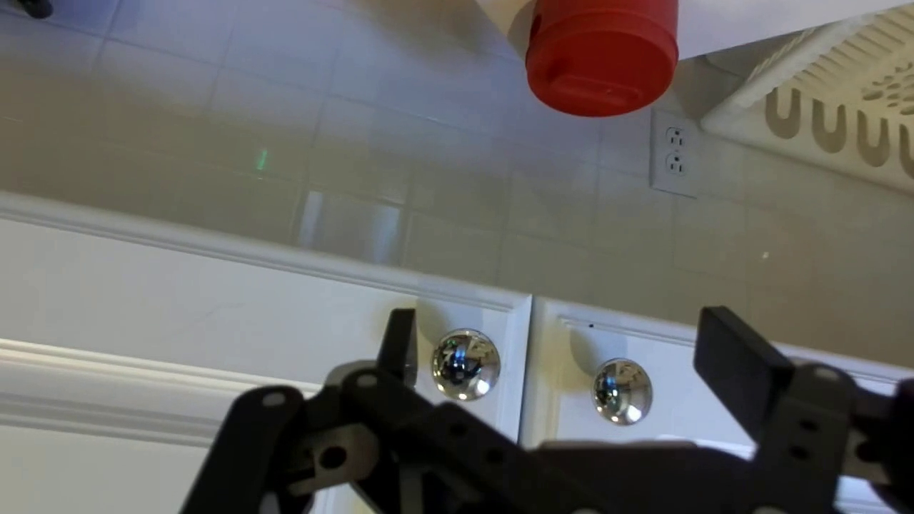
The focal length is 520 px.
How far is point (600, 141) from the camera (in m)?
0.695
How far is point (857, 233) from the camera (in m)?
0.781
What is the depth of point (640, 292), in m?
0.661
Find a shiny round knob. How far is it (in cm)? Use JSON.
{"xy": [465, 358], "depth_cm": 24.1}
